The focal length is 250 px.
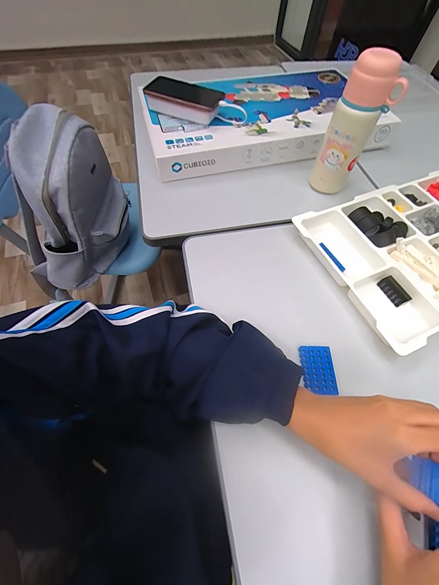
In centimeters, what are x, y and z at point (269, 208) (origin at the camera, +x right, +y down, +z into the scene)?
(12.3, -20.6, 61.8)

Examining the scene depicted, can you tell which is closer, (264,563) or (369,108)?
(264,563)

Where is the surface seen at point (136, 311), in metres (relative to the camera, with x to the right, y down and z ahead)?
(-0.106, 0.025, 0.322)

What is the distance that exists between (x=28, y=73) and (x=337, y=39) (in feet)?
7.114

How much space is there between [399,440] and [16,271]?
136.6cm

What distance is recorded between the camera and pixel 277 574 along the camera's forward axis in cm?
24.6

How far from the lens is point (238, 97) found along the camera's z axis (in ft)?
2.025

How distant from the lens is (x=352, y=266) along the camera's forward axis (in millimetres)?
414

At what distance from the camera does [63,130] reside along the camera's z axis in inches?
18.87

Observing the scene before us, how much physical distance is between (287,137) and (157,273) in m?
0.796

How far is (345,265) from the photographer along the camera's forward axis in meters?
0.418

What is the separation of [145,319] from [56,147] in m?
0.401

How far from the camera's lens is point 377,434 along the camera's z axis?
0.219 metres

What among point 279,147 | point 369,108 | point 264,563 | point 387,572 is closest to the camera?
point 387,572

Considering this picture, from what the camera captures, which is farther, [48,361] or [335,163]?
[335,163]

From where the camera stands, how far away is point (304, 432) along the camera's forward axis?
0.249 metres

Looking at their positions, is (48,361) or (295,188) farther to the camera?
(295,188)

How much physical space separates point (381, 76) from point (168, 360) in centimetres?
49.8

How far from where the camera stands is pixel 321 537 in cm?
25.6

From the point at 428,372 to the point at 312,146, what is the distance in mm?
483

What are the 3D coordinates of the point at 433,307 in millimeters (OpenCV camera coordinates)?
(316, 23, 369)

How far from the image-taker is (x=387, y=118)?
553 mm

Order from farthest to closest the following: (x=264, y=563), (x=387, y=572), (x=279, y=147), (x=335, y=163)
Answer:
(x=279, y=147) > (x=335, y=163) > (x=264, y=563) > (x=387, y=572)
